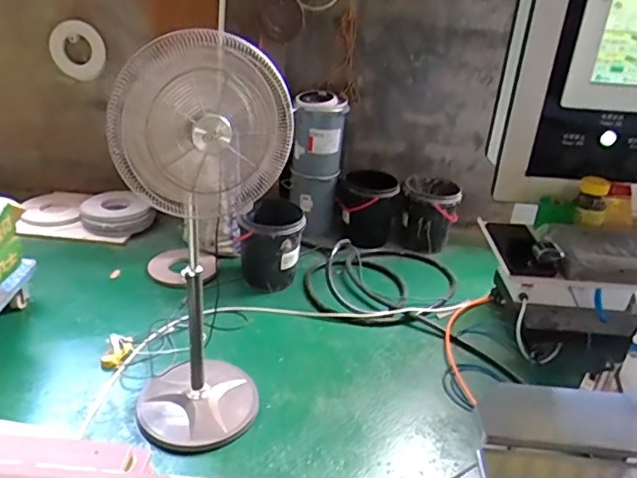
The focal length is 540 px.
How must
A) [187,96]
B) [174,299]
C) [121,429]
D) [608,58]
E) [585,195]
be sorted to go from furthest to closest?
[174,299], [121,429], [187,96], [585,195], [608,58]

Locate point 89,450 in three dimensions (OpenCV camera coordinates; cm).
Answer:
(-40.9, 37.8, 97.4)

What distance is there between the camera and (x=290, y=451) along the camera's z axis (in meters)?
2.027

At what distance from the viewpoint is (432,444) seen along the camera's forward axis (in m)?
2.116

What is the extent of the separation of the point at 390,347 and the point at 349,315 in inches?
12.90

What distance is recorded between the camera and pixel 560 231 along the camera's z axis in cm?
91.9

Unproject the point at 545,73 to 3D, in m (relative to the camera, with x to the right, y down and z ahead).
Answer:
(0.377, -0.275, 0.902)

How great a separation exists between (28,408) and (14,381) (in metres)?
0.188

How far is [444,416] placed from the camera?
90.42 inches

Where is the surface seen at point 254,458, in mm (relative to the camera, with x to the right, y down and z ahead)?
(-234, 802, 1987)

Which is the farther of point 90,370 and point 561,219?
point 90,370

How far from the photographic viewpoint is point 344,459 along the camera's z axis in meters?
2.001

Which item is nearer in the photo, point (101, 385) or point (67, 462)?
point (67, 462)

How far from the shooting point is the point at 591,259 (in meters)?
0.891

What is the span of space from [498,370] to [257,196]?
169.7 cm

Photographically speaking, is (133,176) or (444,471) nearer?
(133,176)

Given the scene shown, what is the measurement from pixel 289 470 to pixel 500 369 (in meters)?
1.274

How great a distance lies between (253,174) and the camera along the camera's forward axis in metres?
1.598

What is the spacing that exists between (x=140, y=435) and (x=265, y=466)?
46.8cm

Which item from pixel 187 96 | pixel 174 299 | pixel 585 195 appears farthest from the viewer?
pixel 174 299

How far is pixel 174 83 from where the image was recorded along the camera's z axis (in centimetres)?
139.6

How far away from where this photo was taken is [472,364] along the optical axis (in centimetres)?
264.6

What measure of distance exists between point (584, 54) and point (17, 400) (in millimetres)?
2246
